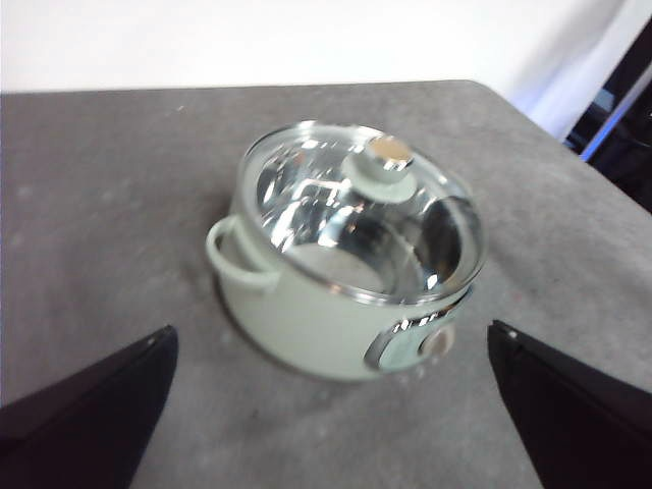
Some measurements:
Q: Distance from camera to the lid at x=357, y=214: does it exceed 10 in?
A: yes
Q: Tell me the distance between the camera and pixel x=160, y=198. Report lengths in inches.
A: Roughly 22.0 in from the viewpoint.
Q: For this image, determine the depth of the pot at x=337, y=305. Report lengths in inches.
A: Approximately 14.0 in.
Q: Compute the depth of pixel x=127, y=211 in camera coordinates. Report lengths in inches.
A: Roughly 20.8 in from the viewpoint.
Q: What's the camera's distance to pixel x=366, y=76, in inches?
A: About 37.2 in from the camera.
Q: Estimate depth: pixel x=77, y=123. Report lengths in inches.
A: The depth is 24.1 in.
Q: Give me the depth of pixel x=138, y=25. Report lengths in inches.
A: It's 25.3 in away.
